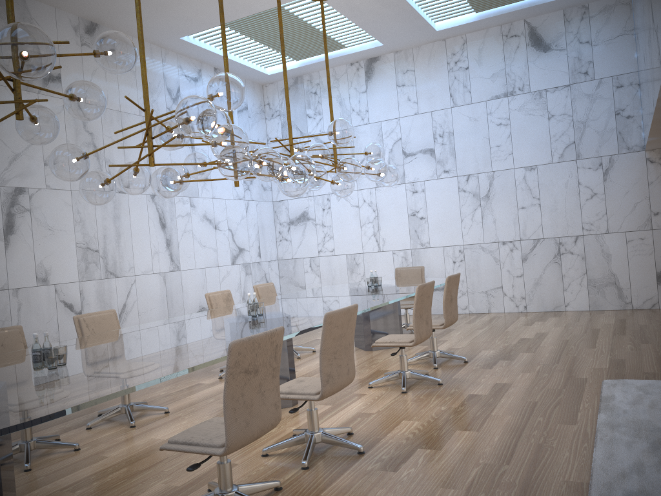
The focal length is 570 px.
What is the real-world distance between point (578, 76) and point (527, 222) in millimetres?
2509

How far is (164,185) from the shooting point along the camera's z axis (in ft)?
16.2

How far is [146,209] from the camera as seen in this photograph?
900 cm

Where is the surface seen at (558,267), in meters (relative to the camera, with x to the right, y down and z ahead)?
(3.84, 0.32, 9.66)

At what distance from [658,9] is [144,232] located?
7.24 m

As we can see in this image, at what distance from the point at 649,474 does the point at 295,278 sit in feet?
30.5

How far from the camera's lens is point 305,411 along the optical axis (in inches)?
198

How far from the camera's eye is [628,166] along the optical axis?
29.9 ft

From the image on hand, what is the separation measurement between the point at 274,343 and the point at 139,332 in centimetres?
216

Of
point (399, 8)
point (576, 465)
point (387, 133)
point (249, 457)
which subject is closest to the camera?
point (576, 465)

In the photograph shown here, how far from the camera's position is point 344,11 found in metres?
8.76

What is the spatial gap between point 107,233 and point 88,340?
3968 mm

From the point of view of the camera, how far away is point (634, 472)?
316 cm

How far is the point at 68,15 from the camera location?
26.2 ft

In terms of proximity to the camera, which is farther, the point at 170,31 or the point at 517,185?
the point at 517,185

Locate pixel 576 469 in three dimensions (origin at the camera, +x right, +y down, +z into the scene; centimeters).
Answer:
(143, 129, 333)

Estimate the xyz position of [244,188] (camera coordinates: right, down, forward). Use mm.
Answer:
(-1700, -1174, 11376)

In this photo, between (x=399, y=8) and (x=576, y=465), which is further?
(x=399, y=8)

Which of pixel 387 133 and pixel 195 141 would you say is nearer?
pixel 195 141

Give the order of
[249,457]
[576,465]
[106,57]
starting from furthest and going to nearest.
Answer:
1. [249,457]
2. [106,57]
3. [576,465]

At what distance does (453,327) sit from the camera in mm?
9000

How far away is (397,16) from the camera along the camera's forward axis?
915 centimetres

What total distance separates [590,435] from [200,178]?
4061 mm
